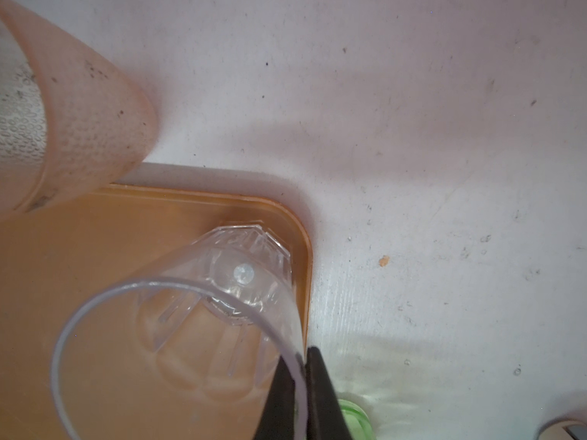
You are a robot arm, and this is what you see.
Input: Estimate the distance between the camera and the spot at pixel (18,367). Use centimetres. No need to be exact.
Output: 21 cm, roughly.
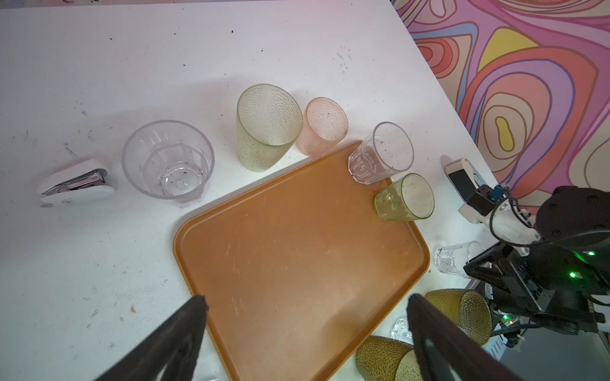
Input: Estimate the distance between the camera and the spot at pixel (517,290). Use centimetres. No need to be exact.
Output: 27 cm, roughly.
